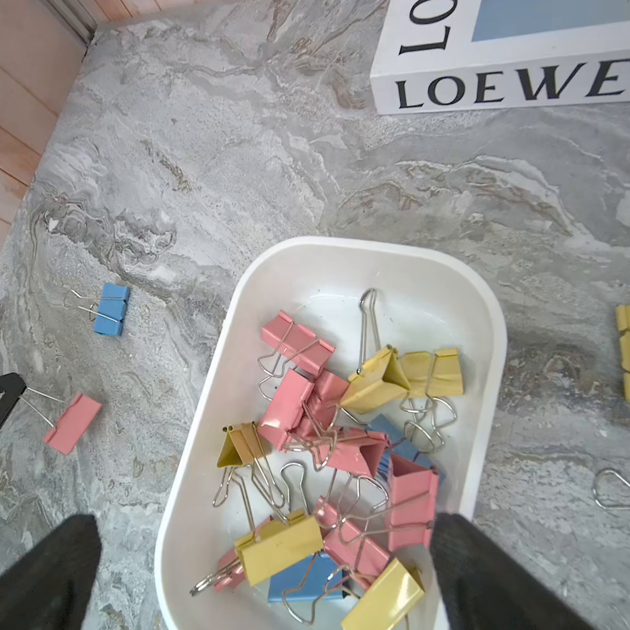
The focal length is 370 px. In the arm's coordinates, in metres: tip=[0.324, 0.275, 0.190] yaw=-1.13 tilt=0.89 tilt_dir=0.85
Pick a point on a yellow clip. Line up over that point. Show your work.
Yellow clip: pixel (393, 596)
Spot straight below the gripper: (383, 489)
Error right in the image ≈ 0.005 m
Error up in the image ≈ -0.050 m
Image right, in the arm's axes = (cos(yaw), sin(yaw)) = (cos(-1.13), sin(-1.13)) = (0.427, -0.904)
Image up, in the arm's axes = (-sin(yaw), cos(yaw)) = (0.904, 0.427)
Move = error right · image right + error up · image up = 0.005 · (0.427, -0.904) + (-0.050) · (0.904, 0.427) = (-0.043, -0.026) m
New position = tip + move = (0.324, 0.275) + (-0.043, -0.026) = (0.281, 0.249) m
Distance to move = √((-0.043)² + (-0.026)²) = 0.050 m
Lined up before the move (within 0.02 m)? 0.050 ≥ 0.02, so no
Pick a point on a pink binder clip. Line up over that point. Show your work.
Pink binder clip: pixel (283, 414)
Spot straight below the gripper: (383, 489)
Error right in the image ≈ -0.061 m
Error up in the image ≈ 0.046 m
Image right, in the arm's axes = (cos(yaw), sin(yaw)) = (cos(-1.13), sin(-1.13)) = (0.427, -0.904)
Image up, in the arm's axes = (-sin(yaw), cos(yaw)) = (0.904, 0.427)
Move = error right · image right + error up · image up = -0.061 · (0.427, -0.904) + 0.046 · (0.904, 0.427) = (0.016, 0.075) m
New position = tip + move = (0.324, 0.275) + (0.016, 0.075) = (0.340, 0.350) m
Distance to move = √(0.016² + 0.075²) = 0.077 m
Lined up before the move (within 0.02 m)? 0.077 ≥ 0.02, so no
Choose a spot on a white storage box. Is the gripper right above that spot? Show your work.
White storage box: pixel (308, 279)
Spot straight below the gripper: (383, 489)
Error right in the image ≈ -0.039 m
Error up in the image ≈ 0.138 m
Image right, in the arm's axes = (cos(yaw), sin(yaw)) = (cos(-1.13), sin(-1.13)) = (0.427, -0.904)
Image up, in the arm's axes = (-sin(yaw), cos(yaw)) = (0.904, 0.427)
Move = error right · image right + error up · image up = -0.039 · (0.427, -0.904) + 0.138 · (0.904, 0.427) = (0.108, 0.094) m
New position = tip + move = (0.324, 0.275) + (0.108, 0.094) = (0.432, 0.369) m
Distance to move = √(0.108² + 0.094²) = 0.143 m
Lined up (within 0.02 m)? 0.143 ≥ 0.02, so no
